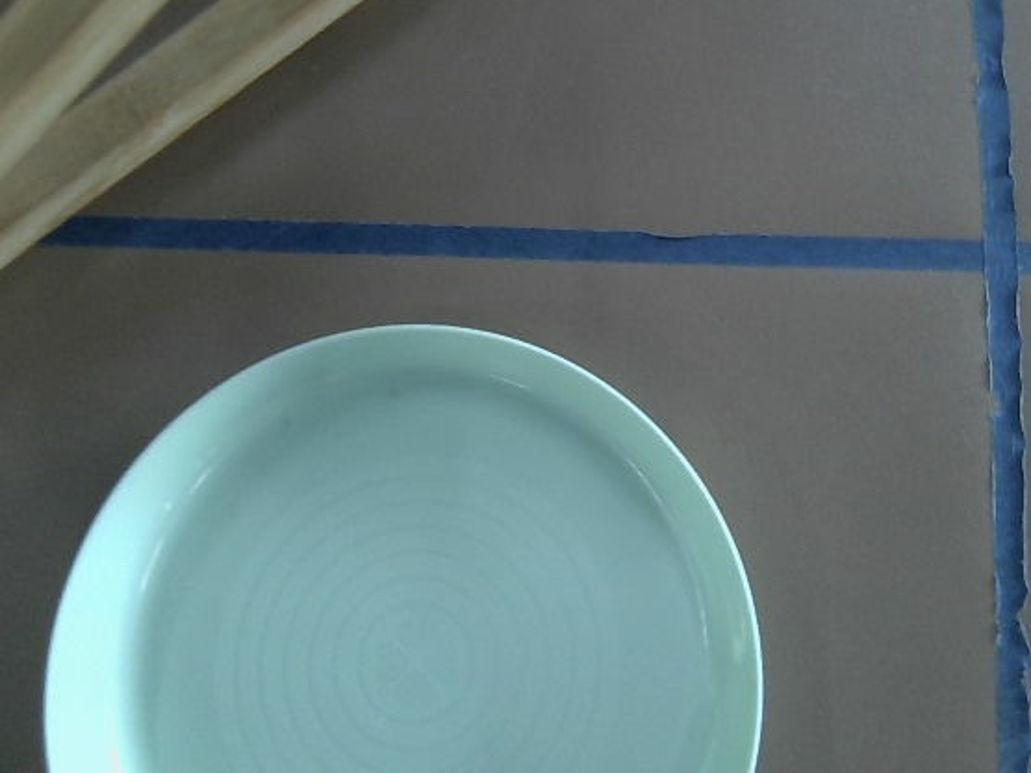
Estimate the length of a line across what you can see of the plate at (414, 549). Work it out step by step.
Real size ≈ 17.2 cm
Opposite edges: (82, 549), (735, 549)
Size in the image = 735 - 82 = 653 px
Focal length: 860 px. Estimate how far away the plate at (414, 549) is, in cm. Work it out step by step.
Depth = focal length · real size / size in the image = 860 · 17.2 / 653 = 22.7 cm
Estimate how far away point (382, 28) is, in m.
0.269
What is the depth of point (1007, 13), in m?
0.264
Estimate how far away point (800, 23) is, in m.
0.265
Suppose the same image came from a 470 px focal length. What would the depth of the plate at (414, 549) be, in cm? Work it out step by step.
Depth = focal length · real size / size in the image = 470 · 17.2 / 653 = 12.4 cm
